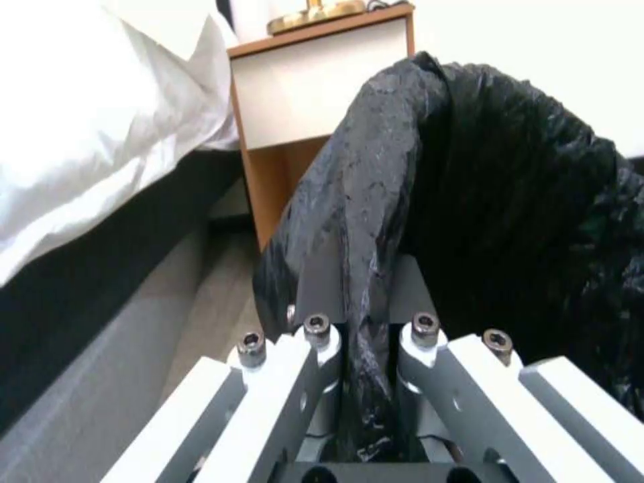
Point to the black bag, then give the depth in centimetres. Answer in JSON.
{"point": [365, 282], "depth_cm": 10}
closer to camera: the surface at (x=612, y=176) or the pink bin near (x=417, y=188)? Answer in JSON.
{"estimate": null}
